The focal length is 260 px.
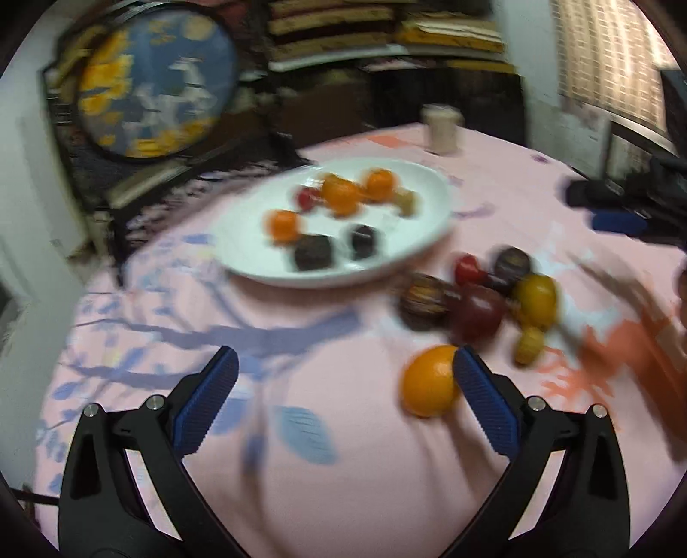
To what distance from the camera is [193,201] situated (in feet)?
1.31

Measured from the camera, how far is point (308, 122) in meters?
1.03

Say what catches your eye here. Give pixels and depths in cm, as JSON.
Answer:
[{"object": "round orange mandarin", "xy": [426, 382], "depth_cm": 11.5}]

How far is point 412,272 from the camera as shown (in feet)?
0.70

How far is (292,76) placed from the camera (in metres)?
0.96

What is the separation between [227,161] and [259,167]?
0.07 metres

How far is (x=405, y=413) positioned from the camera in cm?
12.9

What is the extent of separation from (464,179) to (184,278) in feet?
1.27

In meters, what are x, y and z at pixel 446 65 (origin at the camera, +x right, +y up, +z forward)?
(0.551, 1.103, 1.000)

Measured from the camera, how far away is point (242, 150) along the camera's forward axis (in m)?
0.42

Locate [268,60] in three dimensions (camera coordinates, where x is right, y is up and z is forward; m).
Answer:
(-0.137, 0.386, 0.352)

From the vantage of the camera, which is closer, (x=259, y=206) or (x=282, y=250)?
(x=282, y=250)

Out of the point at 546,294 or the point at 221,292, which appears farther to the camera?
the point at 221,292

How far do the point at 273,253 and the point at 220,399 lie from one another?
0.19 meters

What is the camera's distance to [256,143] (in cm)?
42.6

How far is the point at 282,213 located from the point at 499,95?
1552 millimetres

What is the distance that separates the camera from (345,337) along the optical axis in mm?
177

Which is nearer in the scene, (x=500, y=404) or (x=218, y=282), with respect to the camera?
(x=500, y=404)
